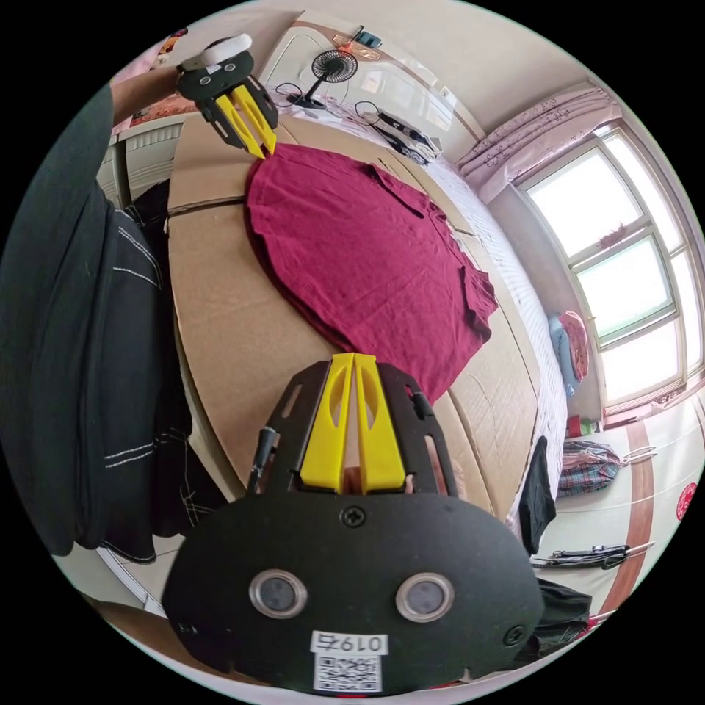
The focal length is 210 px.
Q: Which sits further from the lens, the spot at (363,203) or the spot at (273,353)?
A: Farther: the spot at (363,203)
Q: Camera-wise, the spot at (252,221) or the spot at (342,250), which is closer?
A: The spot at (252,221), it seems.
Q: how far between the spot at (363,203) and the spot at (252,221)
(in inches)
A: That's roughly 11.7 in.
Q: Where along the depth axis is the spot at (499,474), counting from the camera (inches)?
A: Approximately 16.1 in.
